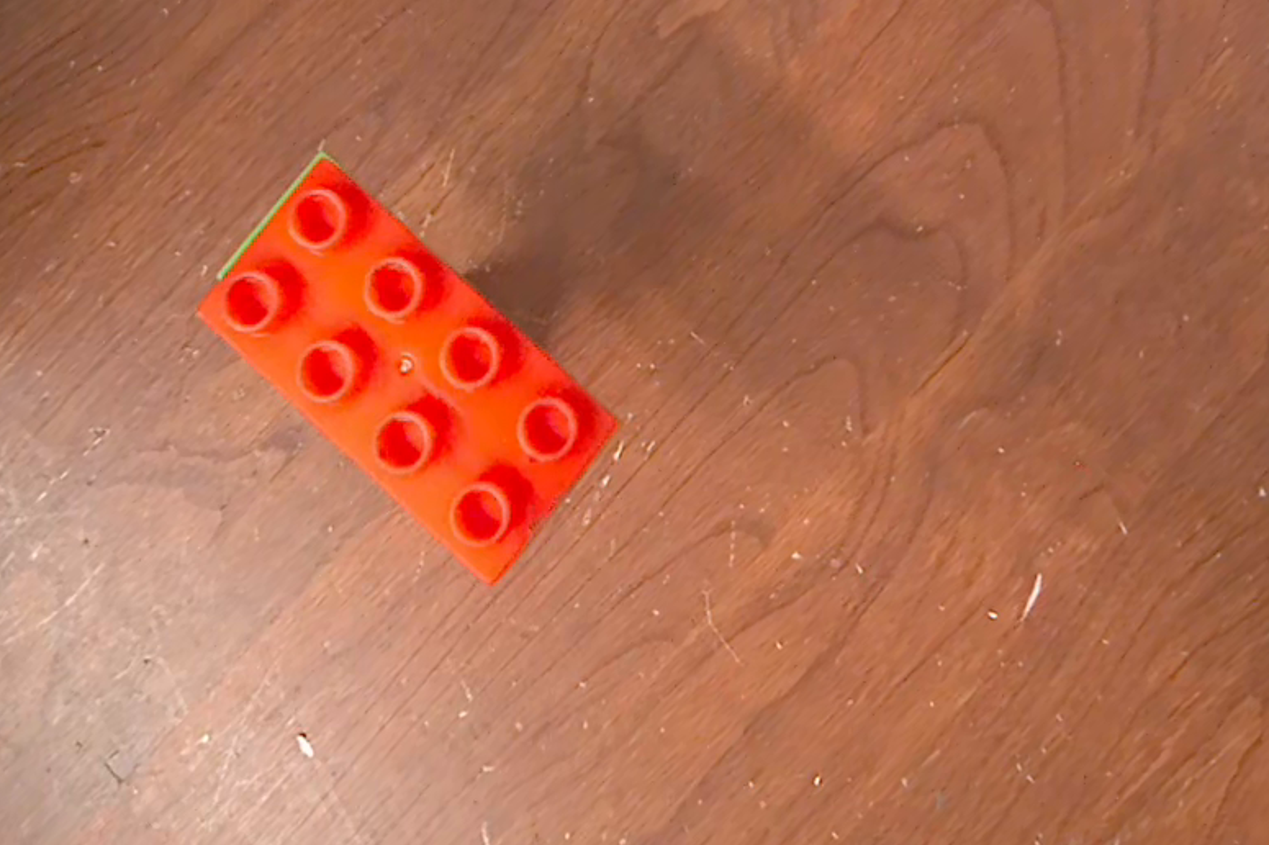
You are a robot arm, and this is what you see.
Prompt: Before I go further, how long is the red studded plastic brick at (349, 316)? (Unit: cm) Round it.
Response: 6 centimeters

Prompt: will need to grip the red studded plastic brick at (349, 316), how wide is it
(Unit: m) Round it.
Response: 0.03 meters

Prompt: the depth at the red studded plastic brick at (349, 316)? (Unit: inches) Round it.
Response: 7 inches

